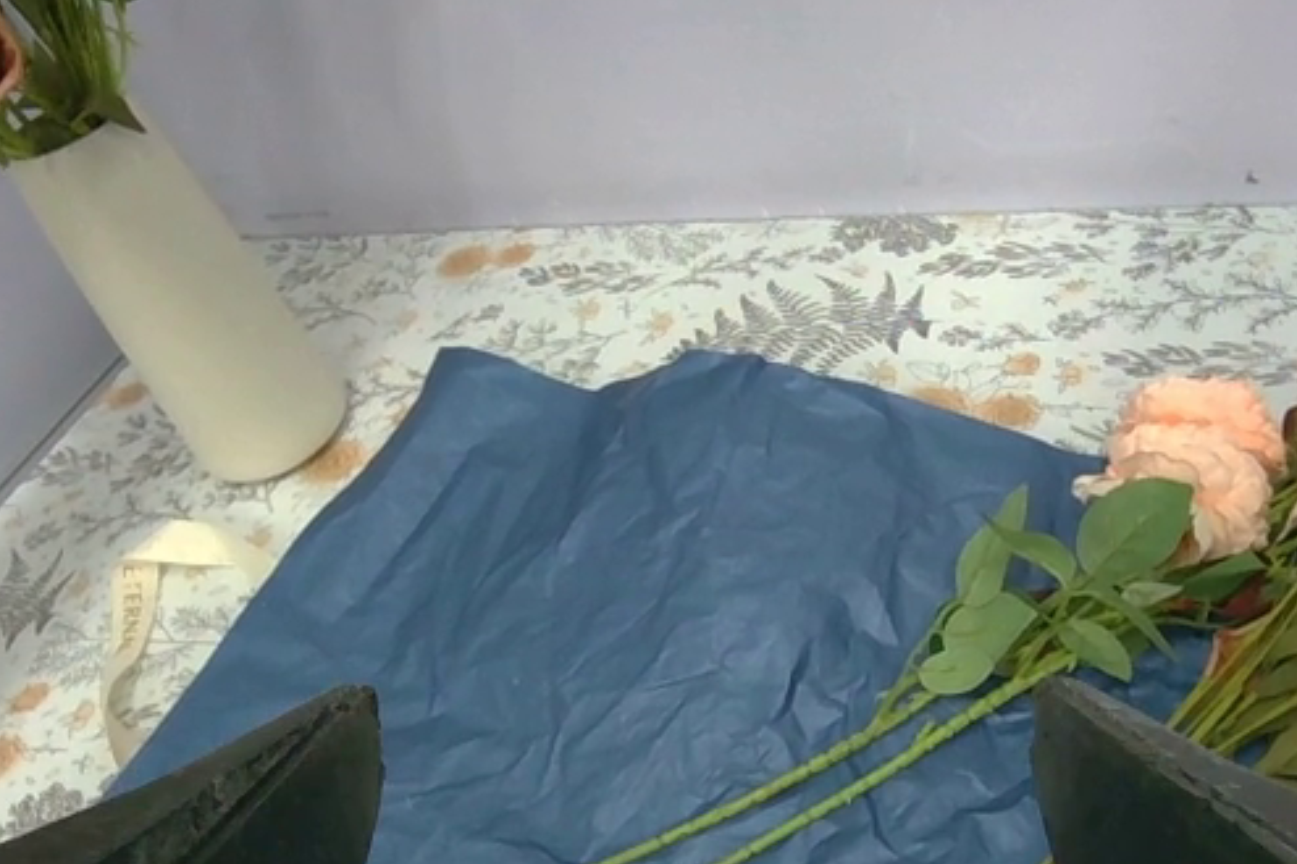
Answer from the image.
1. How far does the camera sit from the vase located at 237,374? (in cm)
Approximately 64.0 cm.
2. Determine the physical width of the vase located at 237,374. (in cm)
About 8.8 cm.
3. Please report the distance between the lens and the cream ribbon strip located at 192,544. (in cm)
It's 65.1 cm away.
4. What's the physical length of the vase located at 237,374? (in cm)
Roughly 20.5 cm at its longest.
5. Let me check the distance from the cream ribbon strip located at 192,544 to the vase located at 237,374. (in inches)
~4.0 in
